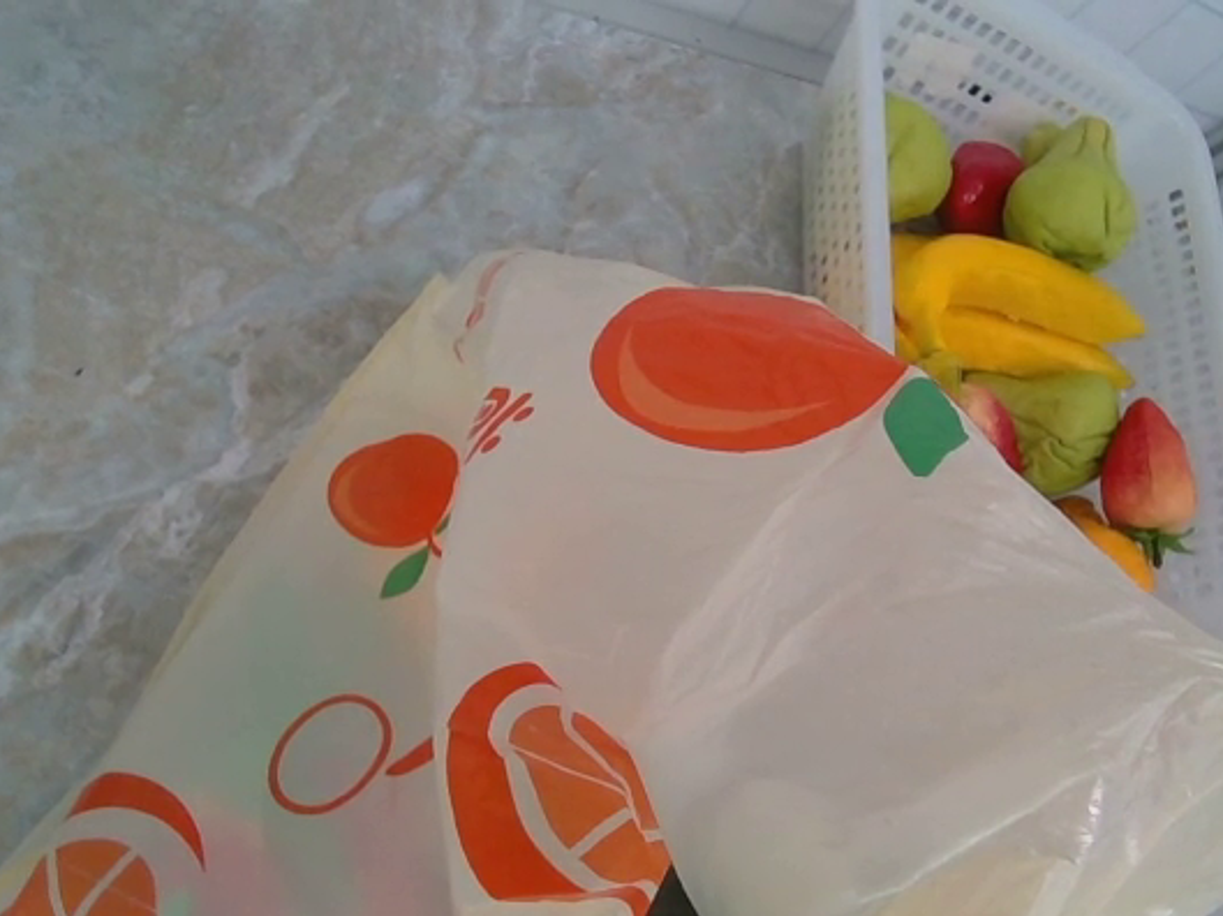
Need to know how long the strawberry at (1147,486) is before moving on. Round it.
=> around 0.08m
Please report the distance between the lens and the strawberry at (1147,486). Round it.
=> Roughly 0.46m.
